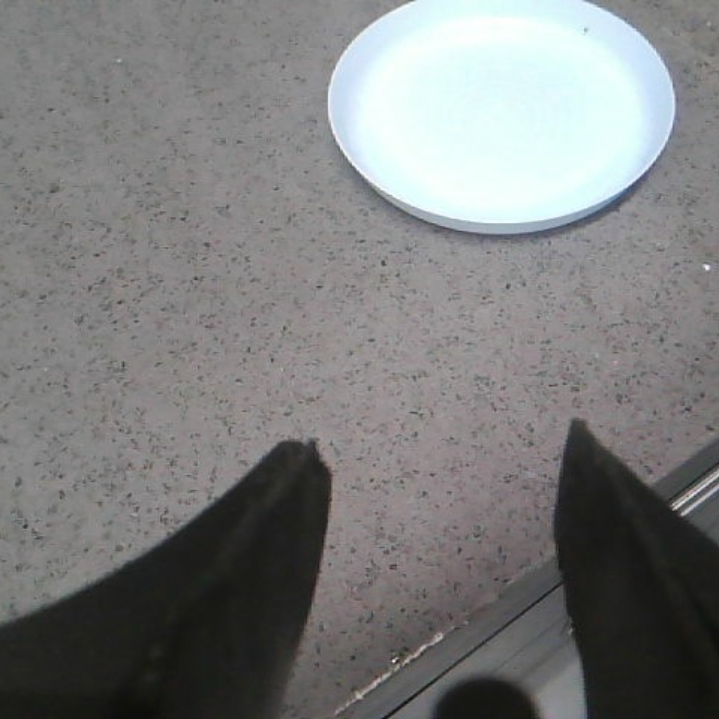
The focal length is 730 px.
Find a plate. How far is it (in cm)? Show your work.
Pixel: (496, 116)
Opposite edges: (330, 116), (673, 116)
Size in the image = 673 - 330 = 343 px
True size ≈ 18.0 cm
Distance from the camera = focal length * true size / size in the image = 730 * 18.0 / 343 = 38.3 cm
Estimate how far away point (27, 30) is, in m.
0.46
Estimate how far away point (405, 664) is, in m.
0.26
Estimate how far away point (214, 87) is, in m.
0.43
